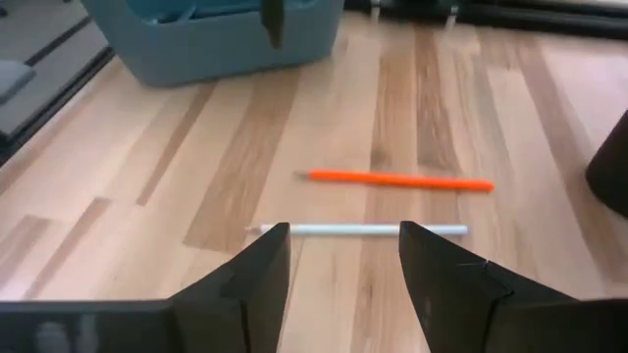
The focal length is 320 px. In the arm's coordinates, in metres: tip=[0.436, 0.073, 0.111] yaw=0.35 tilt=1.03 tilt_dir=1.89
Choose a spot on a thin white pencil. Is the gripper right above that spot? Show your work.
Thin white pencil: pixel (363, 230)
Going straight down, the gripper lands at: (319, 326)
Offset right in the picture ≈ 0.035 m
Offset up in the picture ≈ 0.070 m
Picture right, in the arm's axes = (cos(yaw), sin(yaw)) = (cos(0.35), sin(0.35)) = (0.939, 0.343)
Picture up, in the arm's axes = (-sin(yaw), cos(yaw)) = (-0.343, 0.939)
Move = offset right × picture right + offset up × picture up = 0.035 × (0.939, 0.343) + 0.070 × (-0.343, 0.939) = (0.009, 0.078) m
New position = tip + move = (0.436, 0.073) + (0.009, 0.078) = (0.445, 0.151) m
Length of the move = √(0.009² + 0.078²) = 0.079 m
Lined up (within 0.02 m)? 0.079 ≥ 0.02, so no
